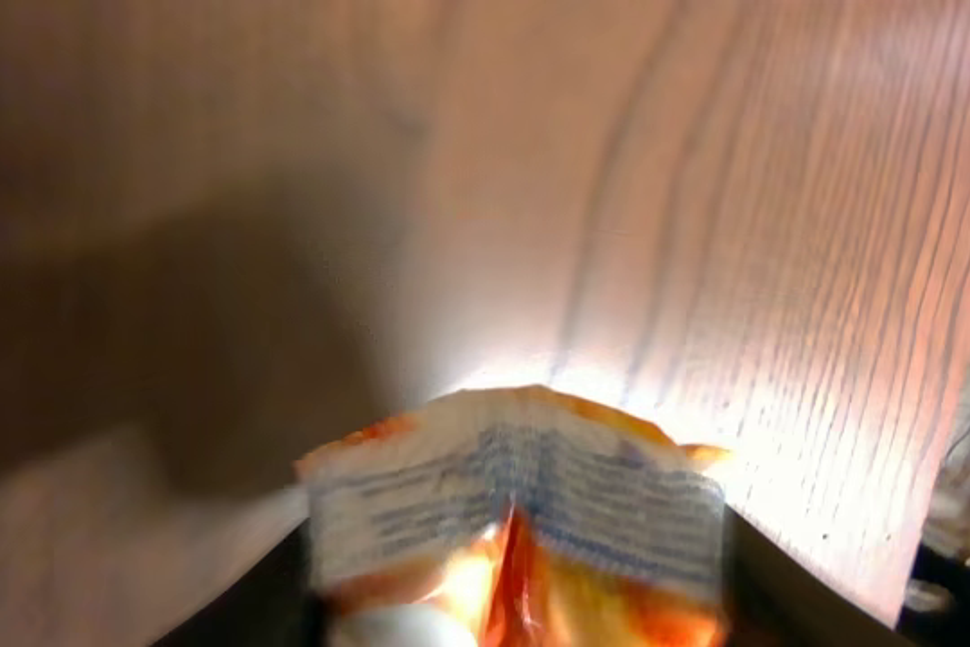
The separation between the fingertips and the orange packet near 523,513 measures 27 millimetres.
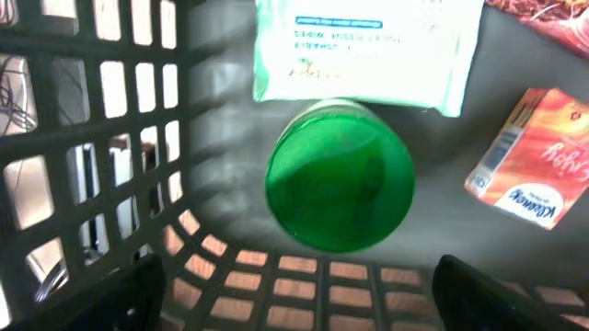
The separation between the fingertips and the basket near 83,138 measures 107 millimetres.
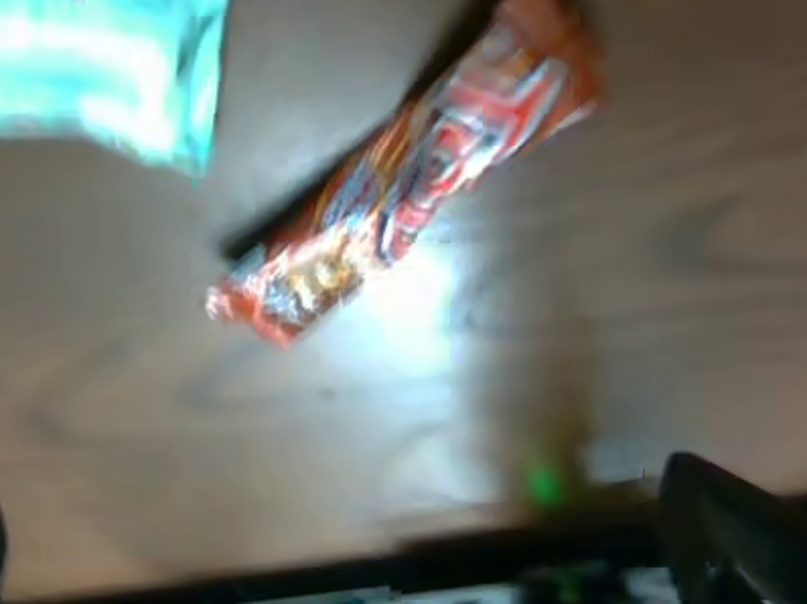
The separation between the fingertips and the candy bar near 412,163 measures 160 millimetres.
